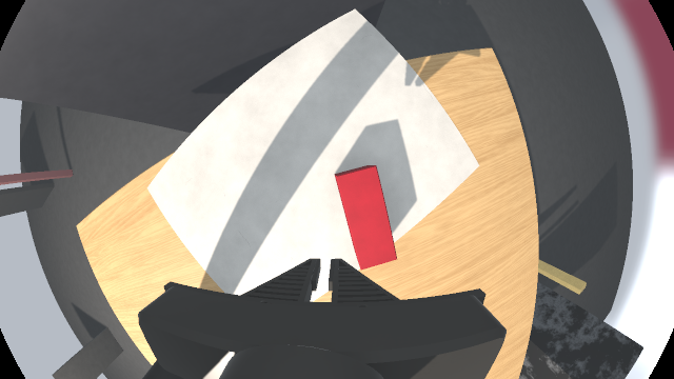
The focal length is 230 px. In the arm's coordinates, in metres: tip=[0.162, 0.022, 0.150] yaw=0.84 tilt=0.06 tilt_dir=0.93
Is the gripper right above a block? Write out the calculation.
Block: at (367, 216)
Going straight down, the gripper lands at: (326, 212)
Error right in the image ≈ 0.042 m
Error up in the image ≈ 0.007 m
Image right, in the arm's axes = (cos(yaw), sin(yaw)) = (cos(0.84), sin(0.84)) = (0.667, 0.745)
Image up, in the arm's axes = (-sin(yaw), cos(yaw)) = (-0.745, 0.667)
Move = error right * image right + error up * image up = 0.042 * (0.667, 0.745) + 0.007 * (-0.745, 0.667) = (0.023, 0.036) m
Target = tip + move = (0.162, 0.022) + (0.023, 0.036) = (0.185, 0.058) m
Length of the move = sqrt(0.023^2 + 0.036^2) = 0.043 m
Lined up (within 0.02 m)? 0.043 >= 0.02, so no
